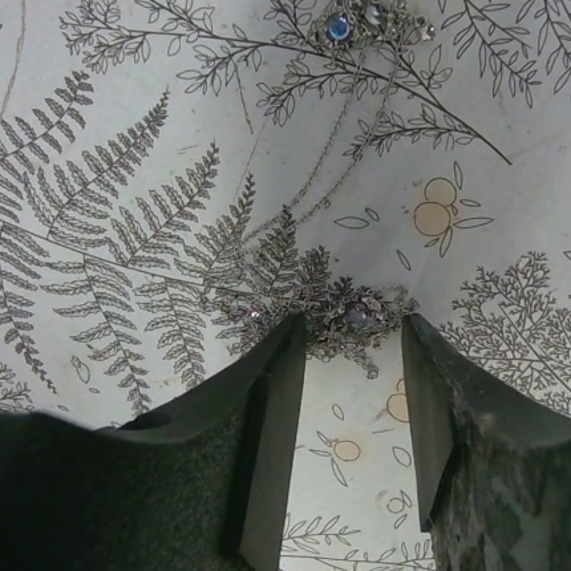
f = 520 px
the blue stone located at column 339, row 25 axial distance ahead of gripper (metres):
0.046
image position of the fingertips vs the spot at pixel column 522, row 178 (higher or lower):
lower
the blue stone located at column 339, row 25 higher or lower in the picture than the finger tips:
higher
